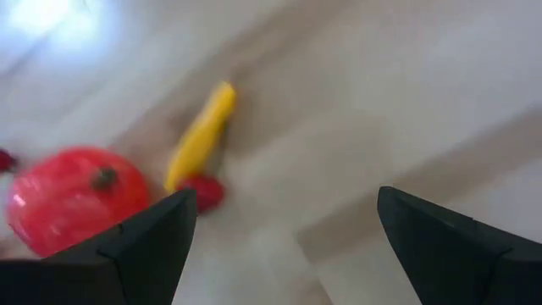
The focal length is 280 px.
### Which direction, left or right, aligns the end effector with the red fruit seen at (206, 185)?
Left.

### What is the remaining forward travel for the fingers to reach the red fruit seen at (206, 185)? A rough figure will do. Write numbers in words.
Three centimetres.

